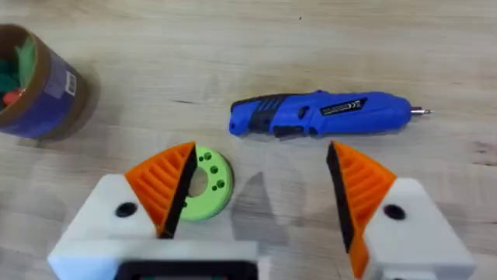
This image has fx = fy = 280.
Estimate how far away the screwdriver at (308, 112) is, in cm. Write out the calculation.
Physical size ~ 22.5 cm
Endpoints: (231, 116), (423, 108)
Size in pixels = sqrt((423 - 231)**2 + (116 - 108)**2) = 192 px
Depth = focal length * physical size / size in pixels = 280 * 22.5 / 192 = 32.8 cm
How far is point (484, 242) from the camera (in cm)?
29.0
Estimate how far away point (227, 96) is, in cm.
39.1
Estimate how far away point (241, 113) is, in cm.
33.9
